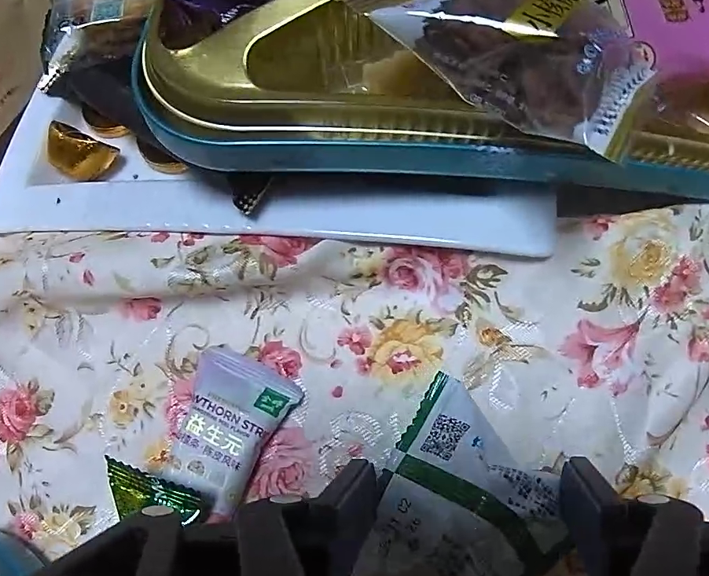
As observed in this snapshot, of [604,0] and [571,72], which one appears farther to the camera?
[604,0]

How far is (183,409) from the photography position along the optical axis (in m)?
0.192

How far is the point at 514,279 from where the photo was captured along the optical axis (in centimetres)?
18.8

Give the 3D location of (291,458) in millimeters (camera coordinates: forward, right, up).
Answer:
(182, -21, -54)

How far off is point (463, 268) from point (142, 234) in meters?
0.113

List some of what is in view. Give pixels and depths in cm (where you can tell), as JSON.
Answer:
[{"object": "green foil candy", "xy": [148, 495]}, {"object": "gold tin tray", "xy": [383, 84], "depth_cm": 17.6}, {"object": "pale purple hawthorn packet", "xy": [226, 438], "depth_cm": 17.4}, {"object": "floral tablecloth", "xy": [699, 335], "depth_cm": 16.6}, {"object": "white plate", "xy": [266, 210], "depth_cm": 19.4}]

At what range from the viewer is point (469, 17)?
13.6 centimetres

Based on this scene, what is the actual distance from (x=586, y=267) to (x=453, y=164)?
56 mm

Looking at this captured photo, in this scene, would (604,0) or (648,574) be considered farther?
(604,0)

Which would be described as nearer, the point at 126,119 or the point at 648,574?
the point at 648,574

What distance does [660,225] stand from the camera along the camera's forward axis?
0.175m

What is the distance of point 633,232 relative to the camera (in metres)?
0.176

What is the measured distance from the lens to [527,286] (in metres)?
0.187

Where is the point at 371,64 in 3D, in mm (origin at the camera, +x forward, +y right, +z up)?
(180, 3, 72)

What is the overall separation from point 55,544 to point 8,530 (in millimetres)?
24

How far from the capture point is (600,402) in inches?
6.83

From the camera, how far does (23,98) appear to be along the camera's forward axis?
23.5cm
